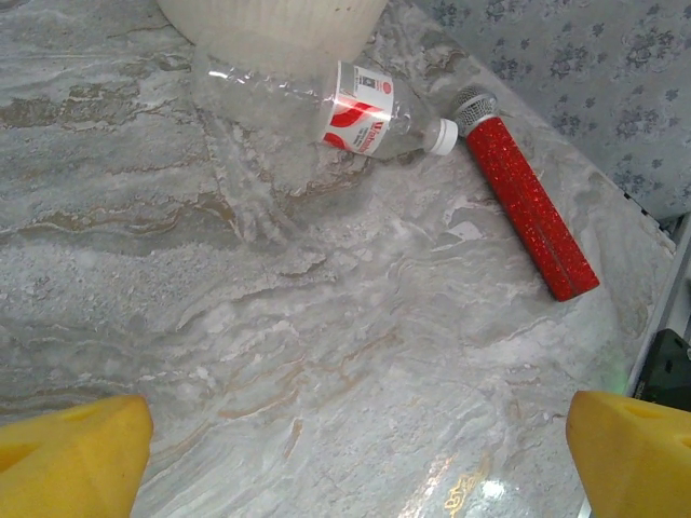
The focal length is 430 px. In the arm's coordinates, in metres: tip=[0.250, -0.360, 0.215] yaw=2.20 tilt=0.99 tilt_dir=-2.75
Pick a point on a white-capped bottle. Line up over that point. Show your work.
White-capped bottle: pixel (356, 108)
Spot straight below the gripper: (247, 465)
Error right in the image: about 0.047 m
Error up in the image: about 0.254 m
Image right, in the arm's axes = (cos(yaw), sin(yaw)) = (cos(2.20), sin(2.20)) = (-0.589, 0.808)
Image up, in the arm's axes = (-sin(yaw), cos(yaw)) = (-0.808, -0.589)
Move = error right * image right + error up * image up = 0.047 * (-0.589, 0.808) + 0.254 * (-0.808, -0.589) = (-0.233, -0.112) m
Goal = tip + move = (0.250, -0.360) + (-0.233, -0.112) = (0.017, -0.472) m
Length of the move = sqrt((-0.233)^2 + (-0.112)^2) = 0.259 m
Lined up to begin with (within 0.02 m)? 0.259 >= 0.02, so no
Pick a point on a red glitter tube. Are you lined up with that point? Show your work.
Red glitter tube: pixel (529, 206)
Spot straight below the gripper: (247, 465)
Error right in the image: about 0.227 m
Error up in the image: about 0.218 m
Image right, in the arm's axes = (cos(yaw), sin(yaw)) = (cos(2.20), sin(2.20)) = (-0.589, 0.808)
Image up, in the arm's axes = (-sin(yaw), cos(yaw)) = (-0.808, -0.589)
Move = error right * image right + error up * image up = 0.227 * (-0.589, 0.808) + 0.218 * (-0.808, -0.589) = (-0.310, 0.055) m
Goal = tip + move = (0.250, -0.360) + (-0.310, 0.055) = (-0.060, -0.305) m
Length of the move = sqrt((-0.310)^2 + 0.055^2) = 0.315 m
Lined up (within 0.02 m)? 0.315 >= 0.02, so no
